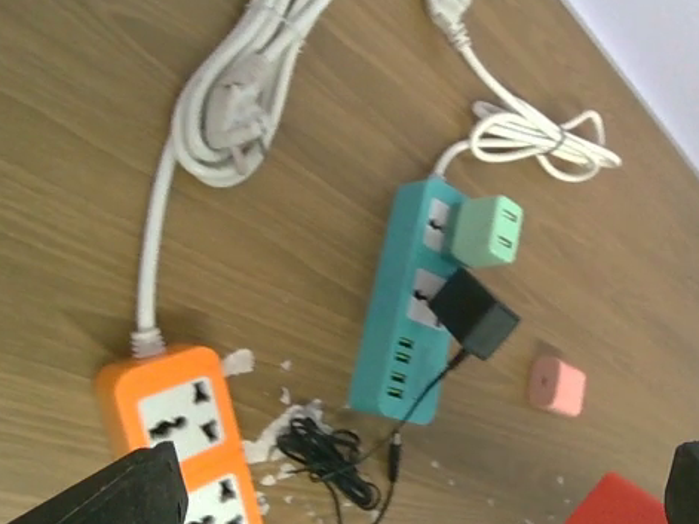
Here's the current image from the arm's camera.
If the robot picked up the orange power strip seen at <171, 398>, which horizontal direction would it need to carry it to reach the plug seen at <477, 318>?
right
To bring the orange power strip seen at <171, 398> to the green adapter, should the robot move it toward the left or the right side of the image?
right
are your jaws right of the teal power strip seen at <404, 346>? Reply YES or NO.
YES
To get the plug onto the green adapter, is the required image direction down or up?
up
In image coordinates, must the green adapter move up or down to reach the orange power strip seen at <171, 398>?
down
Which vertical direction in the frame gets the teal power strip seen at <404, 346> over to the green adapter?
up
